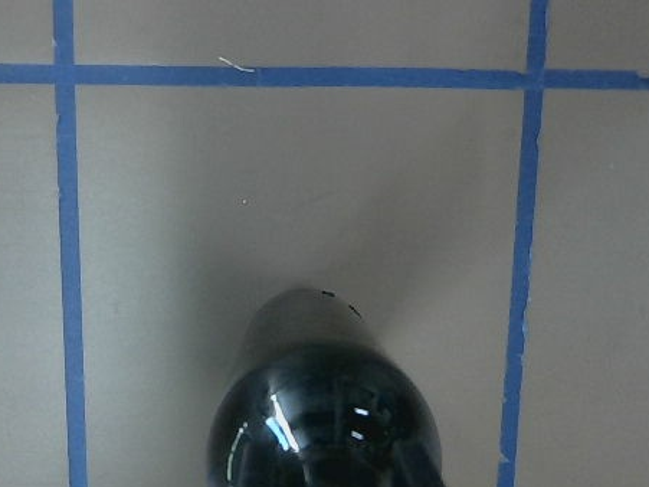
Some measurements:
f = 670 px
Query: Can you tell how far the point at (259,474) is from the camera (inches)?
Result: About 5.6 inches
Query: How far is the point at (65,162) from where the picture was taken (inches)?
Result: About 13.3 inches
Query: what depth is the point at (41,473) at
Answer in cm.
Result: About 36.3 centimeters
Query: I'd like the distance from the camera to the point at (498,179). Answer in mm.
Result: About 360 millimeters
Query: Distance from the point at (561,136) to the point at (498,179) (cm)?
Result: About 4.0 centimeters
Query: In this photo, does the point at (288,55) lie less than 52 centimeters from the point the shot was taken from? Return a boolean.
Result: True
